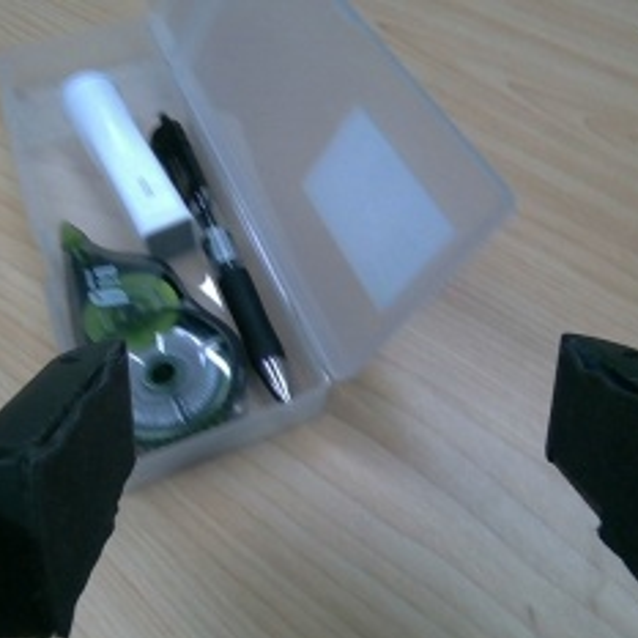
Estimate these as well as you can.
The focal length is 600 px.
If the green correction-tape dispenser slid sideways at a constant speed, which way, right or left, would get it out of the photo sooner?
left
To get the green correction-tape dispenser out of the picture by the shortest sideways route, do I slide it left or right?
left
